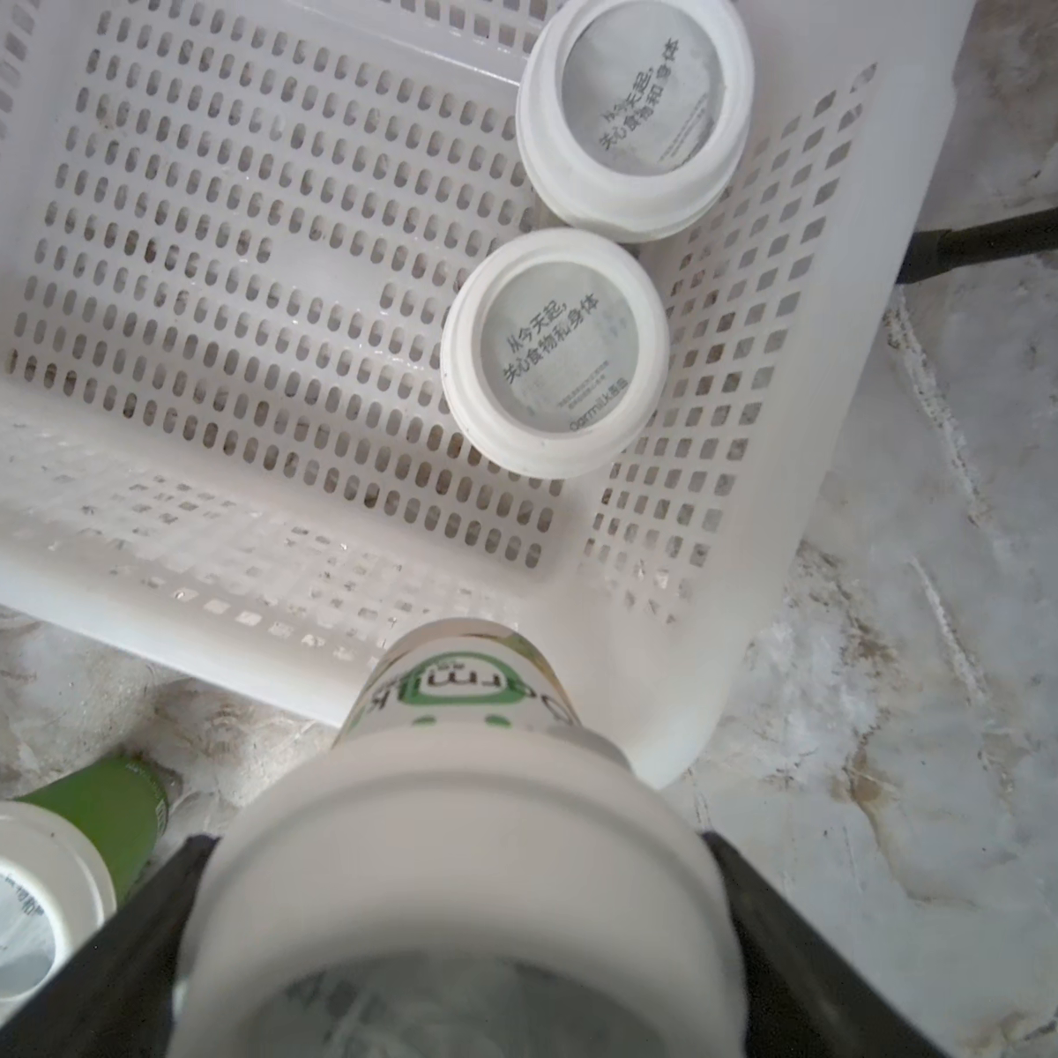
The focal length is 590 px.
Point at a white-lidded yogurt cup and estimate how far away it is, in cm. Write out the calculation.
Position in the image: (555, 339)
Edges: (473, 271), (636, 434)
Span in the image = √((636 − 473)² + (434 − 271)²) = 231 px
Actual span ≈ 6.6 cm
Distance from the camera = focal length × actual span ÷ span in the image = 590 × 6.6 ÷ 231 = 16.9 cm
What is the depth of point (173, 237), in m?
0.260
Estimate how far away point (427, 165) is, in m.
0.253
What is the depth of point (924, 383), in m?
0.259
